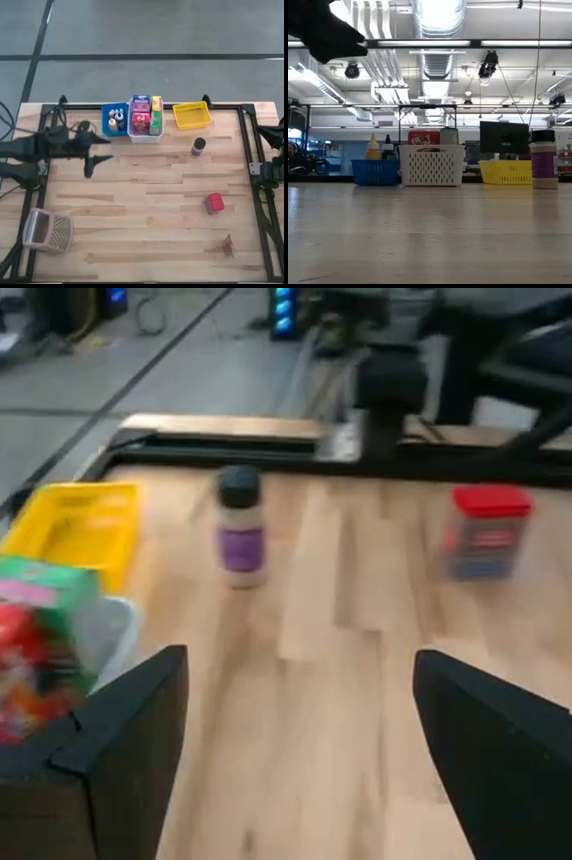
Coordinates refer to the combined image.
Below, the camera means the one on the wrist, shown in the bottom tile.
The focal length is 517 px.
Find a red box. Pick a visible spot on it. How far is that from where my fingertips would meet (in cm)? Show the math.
Where the fingertips would meet: pixel (302, 669), depth ≈ 11.0 cm
Red box: pixel (487, 528), depth ≈ 47.0 cm
Ahead = object depth - fingertip depth = 47.0 - 11.0 = 36.0 cm
Right of the fingertips ≈ 20.2 cm
Down from the fingertips ≈ -6.5 cm
Total distance = √(ahead² + right² + down²) = √(36.0² + 20.2² + (-6.5)²) = 41.8 cm
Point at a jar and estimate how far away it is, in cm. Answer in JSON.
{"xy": [238, 526], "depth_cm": 46.0}
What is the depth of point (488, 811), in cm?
7.9
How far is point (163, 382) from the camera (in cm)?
342.9
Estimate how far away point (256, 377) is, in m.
3.449
